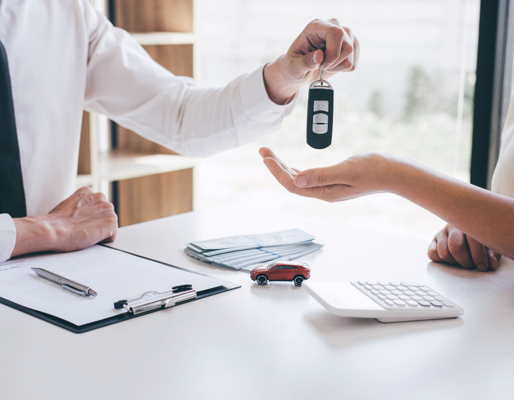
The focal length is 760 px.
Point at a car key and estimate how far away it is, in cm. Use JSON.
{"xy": [320, 113], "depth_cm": 98.1}
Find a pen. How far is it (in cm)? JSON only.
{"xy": [65, 283], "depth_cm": 87.5}
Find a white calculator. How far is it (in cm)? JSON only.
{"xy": [382, 300], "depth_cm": 83.5}
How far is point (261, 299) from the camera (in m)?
0.88
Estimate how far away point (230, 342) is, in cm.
77.2
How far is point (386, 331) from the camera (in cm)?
80.2
